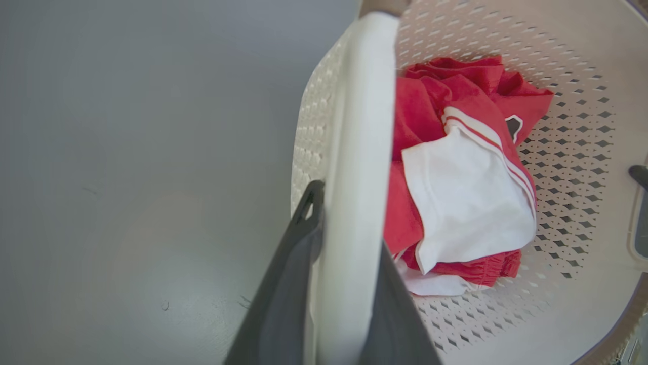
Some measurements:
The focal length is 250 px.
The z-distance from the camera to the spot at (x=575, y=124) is 8.0 in.
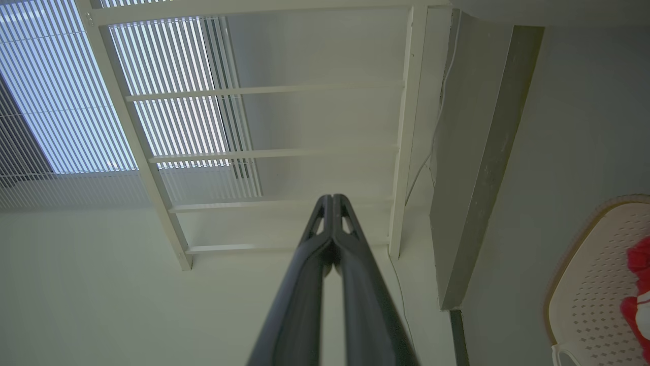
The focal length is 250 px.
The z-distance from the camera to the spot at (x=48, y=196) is 44.4 in.
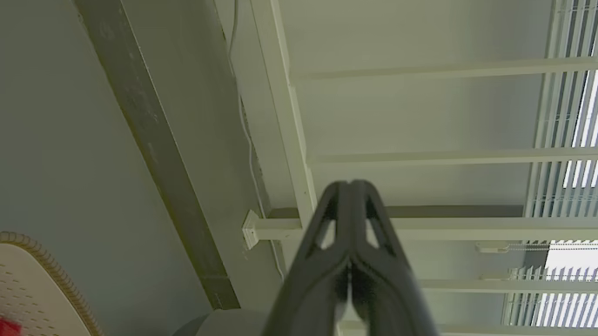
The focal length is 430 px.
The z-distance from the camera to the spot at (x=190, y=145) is 30.0 in.
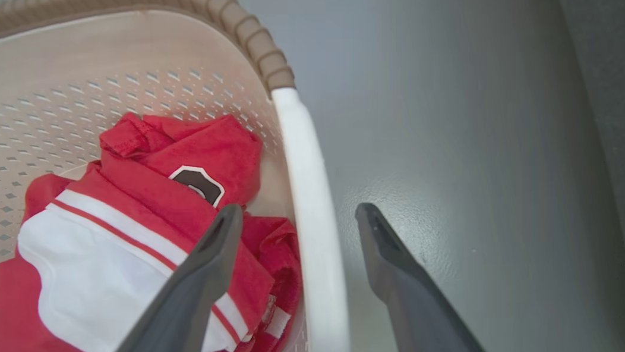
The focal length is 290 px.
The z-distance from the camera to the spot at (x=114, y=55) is 5.6 in.
